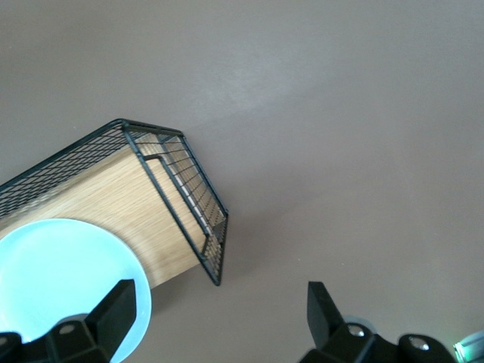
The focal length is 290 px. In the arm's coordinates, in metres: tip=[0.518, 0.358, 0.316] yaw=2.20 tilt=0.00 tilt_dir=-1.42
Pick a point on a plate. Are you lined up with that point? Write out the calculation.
Plate: at (61, 265)
Going straight down, the gripper lands at: (236, 196)
Error right in the picture ≈ -0.194 m
Error up in the picture ≈ -0.048 m
Picture right, in the arm's axes = (cos(yaw), sin(yaw)) = (cos(2.20), sin(2.20)) = (-0.589, 0.808)
Picture up, in the arm's axes = (-sin(yaw), cos(yaw)) = (-0.808, -0.589)
Move = error right × picture right + error up × picture up = -0.194 × (-0.589, 0.808) + (-0.048) × (-0.808, -0.589) = (0.153, -0.128) m
Goal = tip + move = (0.518, 0.358) + (0.153, -0.128) = (0.671, 0.230) m
Distance to move = √(0.153² + (-0.128)²) = 0.199 m
Lined up (within 0.02 m)? 0.199 ≥ 0.02, so no
